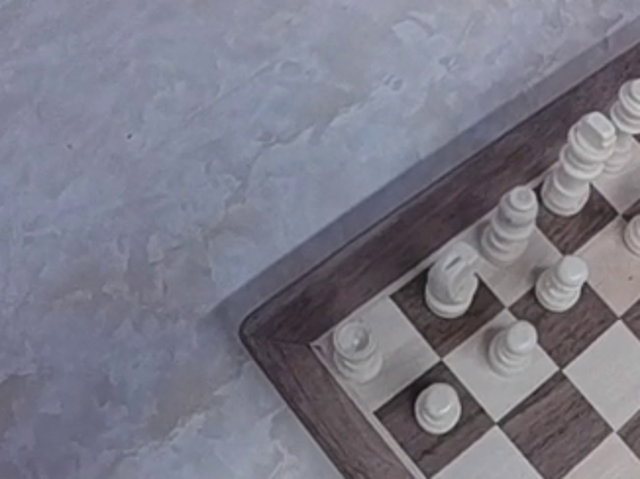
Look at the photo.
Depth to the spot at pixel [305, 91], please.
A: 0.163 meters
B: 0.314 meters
B: 0.314 meters
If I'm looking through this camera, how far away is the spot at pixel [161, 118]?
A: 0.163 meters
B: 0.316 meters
B: 0.316 meters
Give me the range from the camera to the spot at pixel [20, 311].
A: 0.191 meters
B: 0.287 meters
B: 0.287 meters
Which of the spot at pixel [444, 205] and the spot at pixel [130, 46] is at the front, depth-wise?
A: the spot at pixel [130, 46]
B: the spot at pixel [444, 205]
B: the spot at pixel [444, 205]
